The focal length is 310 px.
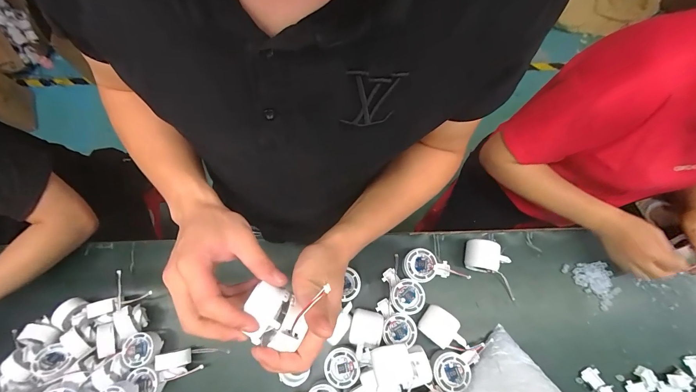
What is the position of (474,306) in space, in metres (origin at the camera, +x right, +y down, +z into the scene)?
(0.235, 0.204, 0.575)

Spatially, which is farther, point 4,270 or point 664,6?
point 664,6

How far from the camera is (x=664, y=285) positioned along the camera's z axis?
57.7 centimetres

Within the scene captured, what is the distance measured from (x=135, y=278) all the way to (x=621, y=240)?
2.962ft

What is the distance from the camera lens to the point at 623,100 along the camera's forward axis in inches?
17.55

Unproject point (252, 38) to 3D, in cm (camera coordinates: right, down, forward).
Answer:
(-6.4, -10.6, 20.9)

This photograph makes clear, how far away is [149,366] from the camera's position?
0.528 m

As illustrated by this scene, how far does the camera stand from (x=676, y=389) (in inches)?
20.40

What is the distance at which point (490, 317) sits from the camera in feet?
1.867

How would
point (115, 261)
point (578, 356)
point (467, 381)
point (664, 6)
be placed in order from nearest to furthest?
point (467, 381) → point (578, 356) → point (115, 261) → point (664, 6)

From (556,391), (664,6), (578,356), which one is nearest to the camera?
(556,391)

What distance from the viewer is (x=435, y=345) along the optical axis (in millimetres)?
545

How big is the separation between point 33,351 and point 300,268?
59.5 cm

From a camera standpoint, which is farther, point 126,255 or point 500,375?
point 126,255

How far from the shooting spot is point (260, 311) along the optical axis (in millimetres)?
266

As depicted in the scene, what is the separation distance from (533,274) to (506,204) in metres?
0.222

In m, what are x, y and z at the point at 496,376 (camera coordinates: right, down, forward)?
(0.229, 0.278, 0.476)

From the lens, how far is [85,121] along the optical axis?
6.127ft

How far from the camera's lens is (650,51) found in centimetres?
46.9

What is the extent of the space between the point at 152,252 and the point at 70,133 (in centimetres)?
176.1

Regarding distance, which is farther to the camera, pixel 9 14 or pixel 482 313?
pixel 9 14

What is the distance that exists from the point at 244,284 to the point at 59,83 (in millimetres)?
2187

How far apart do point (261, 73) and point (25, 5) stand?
2.303 m
